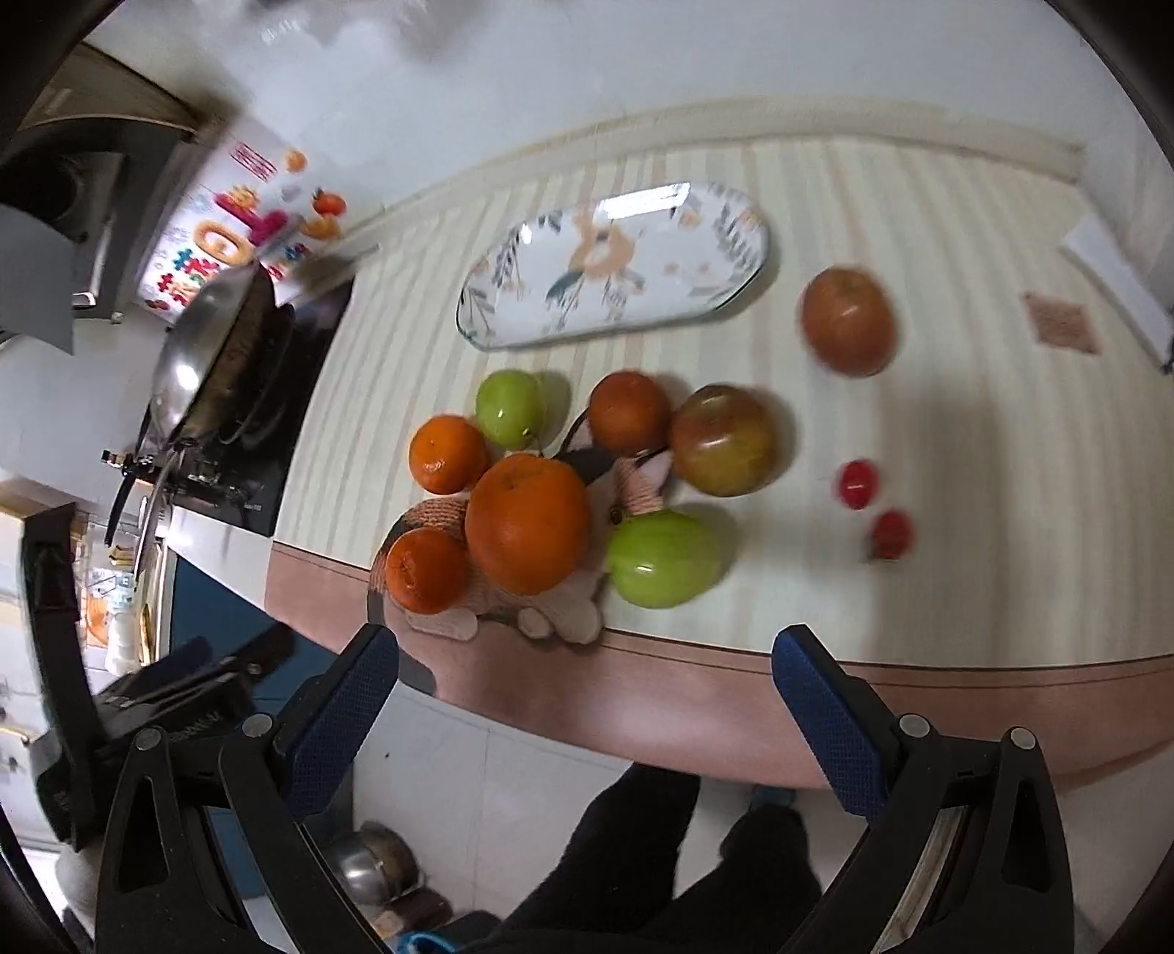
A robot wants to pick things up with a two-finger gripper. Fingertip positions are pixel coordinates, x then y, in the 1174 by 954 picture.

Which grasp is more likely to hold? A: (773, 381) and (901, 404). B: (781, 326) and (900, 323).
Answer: B

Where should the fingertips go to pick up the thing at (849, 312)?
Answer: [[784, 319], [905, 343]]

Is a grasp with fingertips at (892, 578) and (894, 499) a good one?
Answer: Yes

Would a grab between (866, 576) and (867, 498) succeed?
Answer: No

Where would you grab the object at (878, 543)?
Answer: [[876, 590], [894, 488]]

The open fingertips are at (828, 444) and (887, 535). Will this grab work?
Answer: No

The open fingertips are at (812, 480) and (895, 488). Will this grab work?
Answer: Yes

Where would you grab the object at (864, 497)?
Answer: [[833, 547], [867, 436]]

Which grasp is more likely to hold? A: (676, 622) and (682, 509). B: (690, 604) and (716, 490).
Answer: A

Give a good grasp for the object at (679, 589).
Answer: [[632, 624], [705, 506]]

